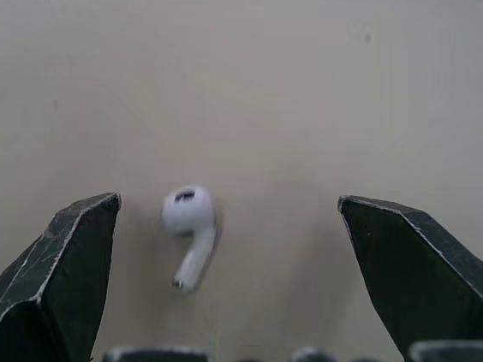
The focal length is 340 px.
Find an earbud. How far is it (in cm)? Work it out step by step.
Pixel: (188, 229)
Edges: (183, 189), (200, 279)
Apparent span = √((200 - 183)² + (279 - 189)²) = 92 px
Real span ≈ 2.8 cm
Distance = focal length × real span / apparent span = 340 × 2.8 / 92 = 10.3 cm
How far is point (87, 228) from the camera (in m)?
0.077
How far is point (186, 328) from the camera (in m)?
0.097
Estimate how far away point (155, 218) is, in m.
0.107
